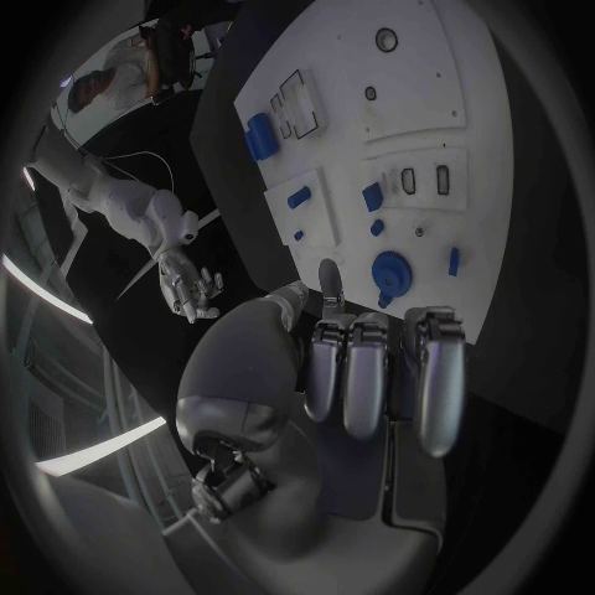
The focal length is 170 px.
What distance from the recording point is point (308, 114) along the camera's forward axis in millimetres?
163

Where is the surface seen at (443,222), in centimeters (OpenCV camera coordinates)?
(15.9, -6.8, 14.3)

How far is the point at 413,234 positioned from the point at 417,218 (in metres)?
0.019

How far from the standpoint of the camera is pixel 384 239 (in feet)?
0.715

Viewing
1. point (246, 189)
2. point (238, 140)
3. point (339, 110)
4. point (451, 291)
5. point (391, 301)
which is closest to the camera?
point (339, 110)

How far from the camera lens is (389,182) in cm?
16.1

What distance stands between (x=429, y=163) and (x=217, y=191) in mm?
615

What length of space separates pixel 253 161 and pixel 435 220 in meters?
0.348

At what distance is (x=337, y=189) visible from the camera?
22.4 cm

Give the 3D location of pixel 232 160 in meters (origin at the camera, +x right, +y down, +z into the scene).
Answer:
(-0.175, -0.284, 0.363)

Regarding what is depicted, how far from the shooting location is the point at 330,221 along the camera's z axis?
257 millimetres

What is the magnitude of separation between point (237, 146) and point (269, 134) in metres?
0.155

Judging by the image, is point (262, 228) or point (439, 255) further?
point (262, 228)

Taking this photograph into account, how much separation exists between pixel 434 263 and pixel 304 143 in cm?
22.4

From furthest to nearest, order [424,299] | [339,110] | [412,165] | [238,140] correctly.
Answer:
[238,140], [424,299], [339,110], [412,165]

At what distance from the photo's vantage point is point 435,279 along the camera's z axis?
0.186 metres

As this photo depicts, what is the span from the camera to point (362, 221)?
0.748 feet

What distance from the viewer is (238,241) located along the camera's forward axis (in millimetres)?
633

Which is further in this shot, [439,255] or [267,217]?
[267,217]

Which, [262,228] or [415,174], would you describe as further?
[262,228]

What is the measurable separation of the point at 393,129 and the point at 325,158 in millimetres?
104

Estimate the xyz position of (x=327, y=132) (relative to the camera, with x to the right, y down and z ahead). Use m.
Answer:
(0.035, -0.172, 0.178)

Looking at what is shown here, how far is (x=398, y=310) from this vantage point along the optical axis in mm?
268
